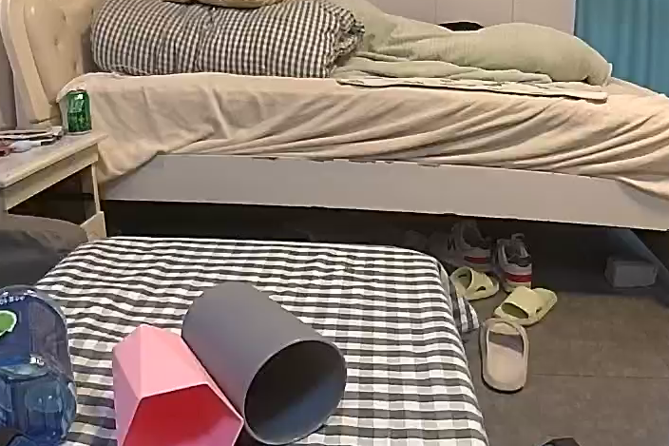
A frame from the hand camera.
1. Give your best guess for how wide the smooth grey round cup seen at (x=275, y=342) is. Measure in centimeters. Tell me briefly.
5.9 cm wide.
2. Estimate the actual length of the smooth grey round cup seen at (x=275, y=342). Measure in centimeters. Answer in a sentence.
I make the smooth grey round cup seen at (x=275, y=342) about 11.3 cm.
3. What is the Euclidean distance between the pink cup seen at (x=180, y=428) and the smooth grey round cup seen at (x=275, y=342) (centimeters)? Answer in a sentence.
It comes to 7.1 cm.
